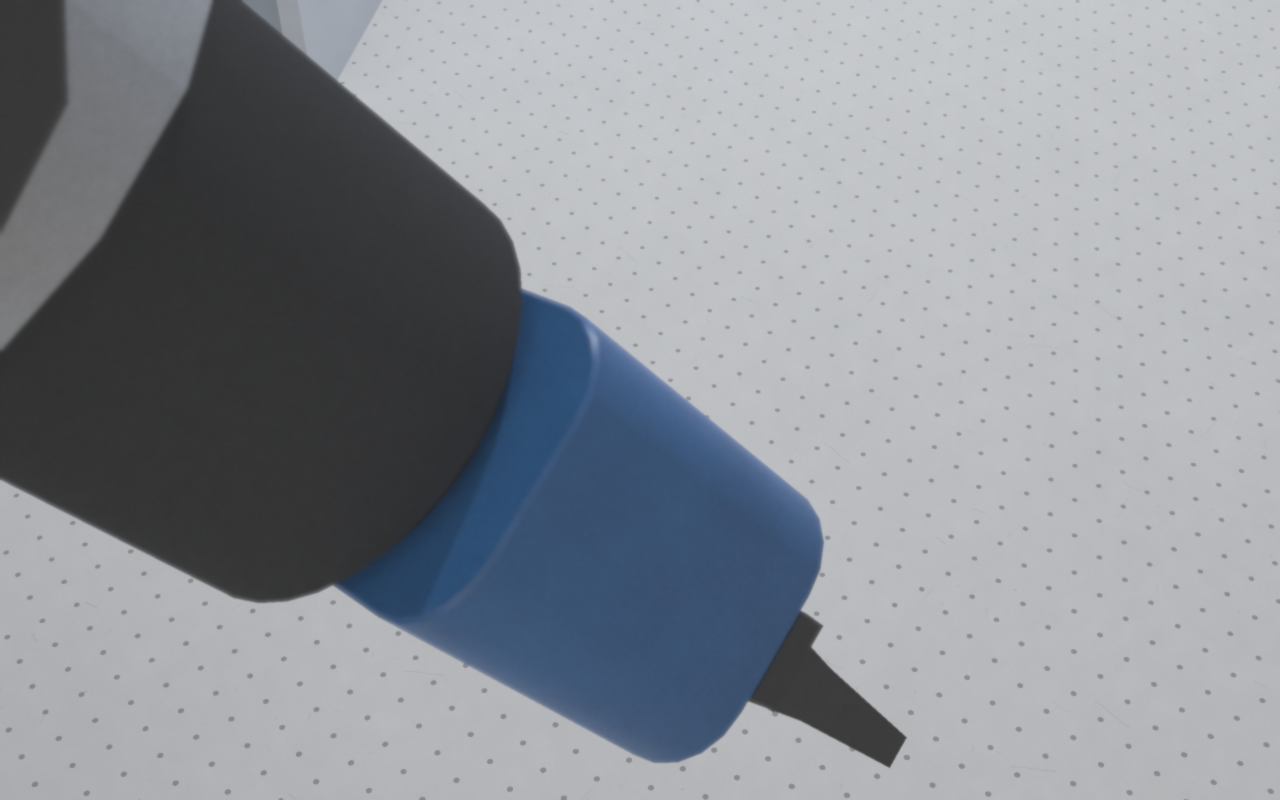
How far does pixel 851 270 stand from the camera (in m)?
0.778

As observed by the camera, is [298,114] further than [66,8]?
Yes

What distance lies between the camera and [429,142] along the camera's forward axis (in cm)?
85.1

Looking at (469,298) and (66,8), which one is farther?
(469,298)

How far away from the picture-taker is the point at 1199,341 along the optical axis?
742 mm

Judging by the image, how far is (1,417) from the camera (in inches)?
7.27

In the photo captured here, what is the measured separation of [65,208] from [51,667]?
0.497m

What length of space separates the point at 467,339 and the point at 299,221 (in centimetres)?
3.0

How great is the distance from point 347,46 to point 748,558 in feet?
2.354

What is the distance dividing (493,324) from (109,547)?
1.600ft

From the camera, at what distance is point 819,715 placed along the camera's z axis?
1.005ft

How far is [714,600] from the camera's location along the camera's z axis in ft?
0.773

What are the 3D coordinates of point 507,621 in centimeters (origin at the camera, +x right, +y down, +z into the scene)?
(-1.7, 2.9, 21.3)

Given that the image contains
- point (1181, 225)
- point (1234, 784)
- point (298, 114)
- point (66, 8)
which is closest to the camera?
point (66, 8)

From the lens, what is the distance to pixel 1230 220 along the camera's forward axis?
0.803 m

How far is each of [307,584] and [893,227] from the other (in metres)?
0.616

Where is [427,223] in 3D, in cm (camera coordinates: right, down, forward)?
(-2.7, -2.2, 21.0)

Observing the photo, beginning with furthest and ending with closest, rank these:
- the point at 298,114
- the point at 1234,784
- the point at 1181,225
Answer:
the point at 1181,225, the point at 1234,784, the point at 298,114

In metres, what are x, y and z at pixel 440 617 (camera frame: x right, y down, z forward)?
(-0.025, 0.027, 0.209)

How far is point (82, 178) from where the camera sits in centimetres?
16.4

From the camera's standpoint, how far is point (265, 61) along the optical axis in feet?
0.636

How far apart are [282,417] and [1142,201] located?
0.690m
